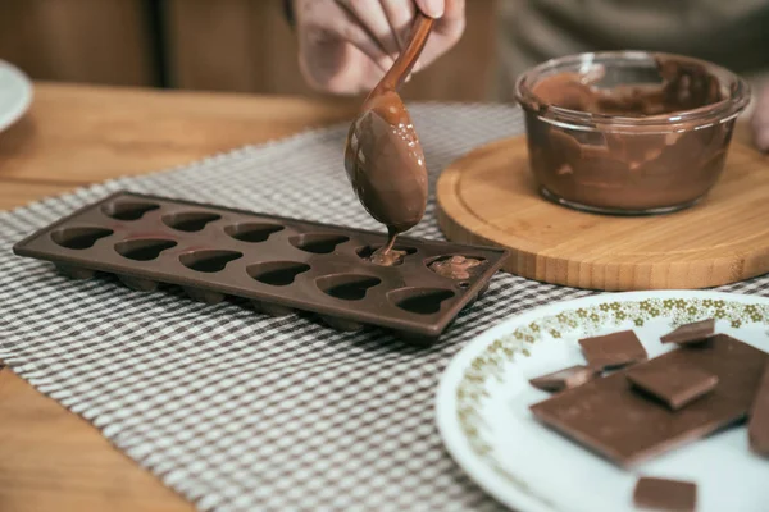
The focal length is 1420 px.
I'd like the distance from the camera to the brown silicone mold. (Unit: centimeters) 64 cm
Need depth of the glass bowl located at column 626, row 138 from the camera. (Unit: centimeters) 68 cm
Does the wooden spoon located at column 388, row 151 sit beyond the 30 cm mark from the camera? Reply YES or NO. YES
